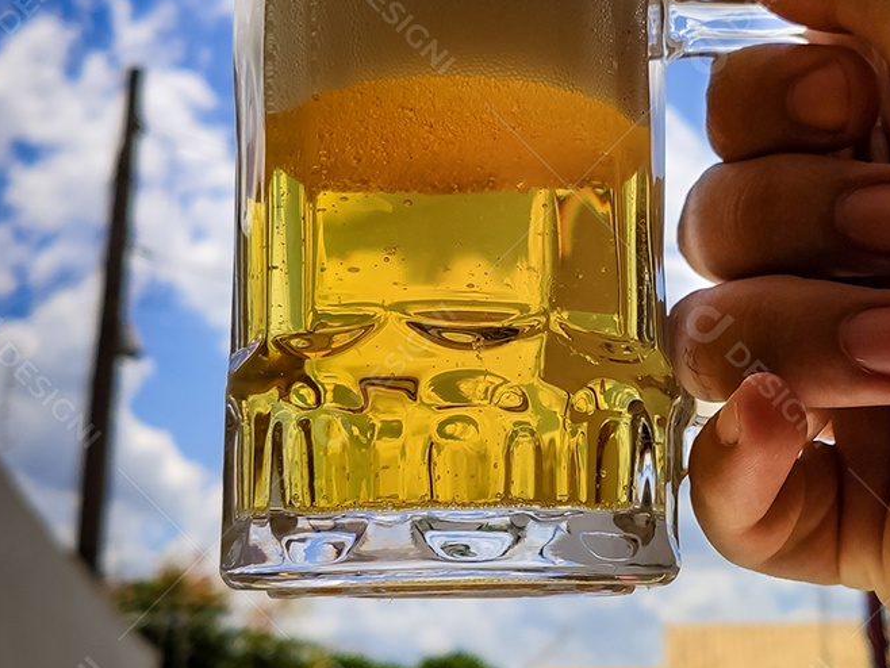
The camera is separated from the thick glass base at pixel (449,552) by 29 cm.
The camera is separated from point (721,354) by 32 cm.
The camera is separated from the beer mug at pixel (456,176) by 30 cm.
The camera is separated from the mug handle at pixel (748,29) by 32 cm.
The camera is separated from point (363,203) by 30 cm.
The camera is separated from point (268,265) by 30 cm.
